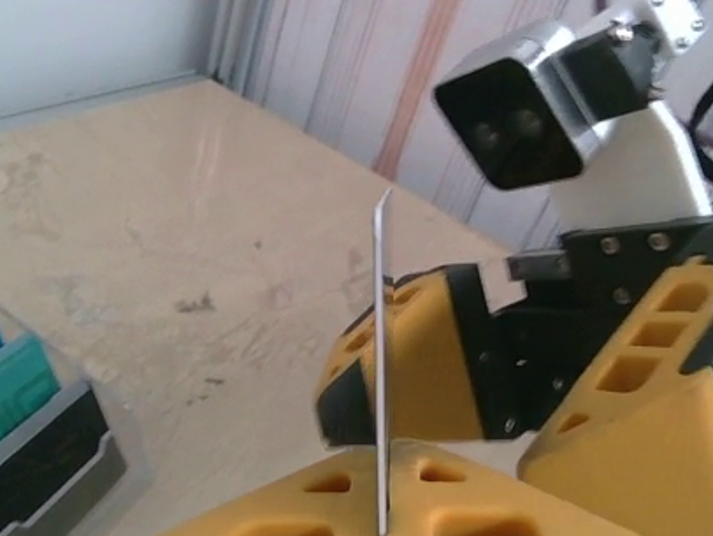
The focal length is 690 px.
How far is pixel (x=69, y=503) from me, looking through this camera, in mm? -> 338 millimeters
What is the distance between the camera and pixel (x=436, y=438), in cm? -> 22.3 centimeters
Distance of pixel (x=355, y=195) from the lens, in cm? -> 71.2 centimeters
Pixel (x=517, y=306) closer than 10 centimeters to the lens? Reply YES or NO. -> NO
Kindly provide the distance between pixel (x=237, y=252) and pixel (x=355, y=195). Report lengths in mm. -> 177 millimeters
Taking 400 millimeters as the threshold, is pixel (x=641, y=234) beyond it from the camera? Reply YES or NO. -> NO
